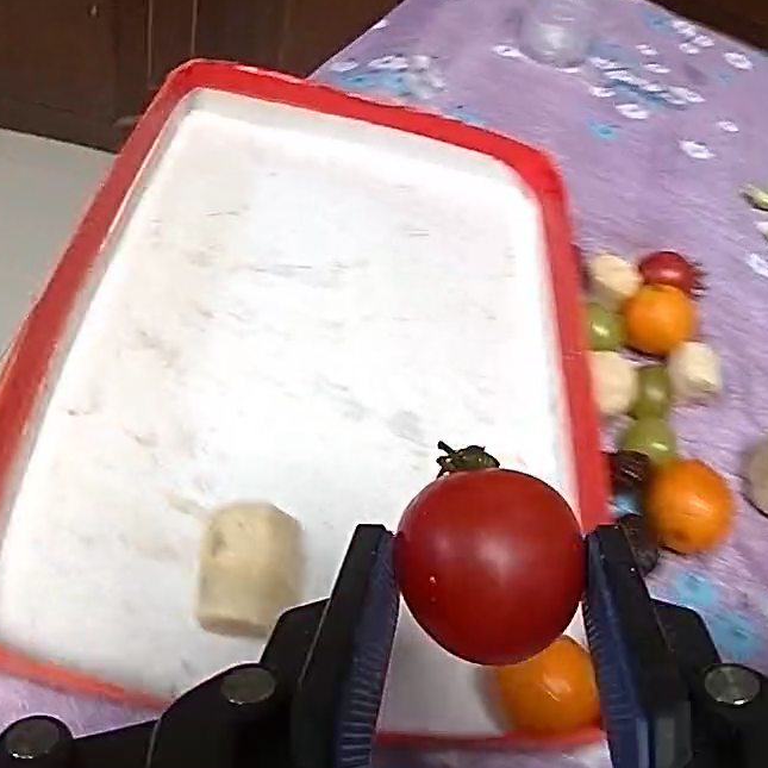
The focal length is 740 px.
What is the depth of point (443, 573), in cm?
10.8
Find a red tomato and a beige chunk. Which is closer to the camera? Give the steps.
Red tomato: pixel (487, 553), depth ~ 10.8 cm
Beige chunk: pixel (249, 547), depth ~ 19.5 cm
Compare the depths: 10.8 < 19.5
Answer: red tomato
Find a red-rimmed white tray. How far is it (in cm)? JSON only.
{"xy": [301, 289], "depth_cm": 30.2}
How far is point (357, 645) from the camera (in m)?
0.09
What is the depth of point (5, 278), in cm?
118.4
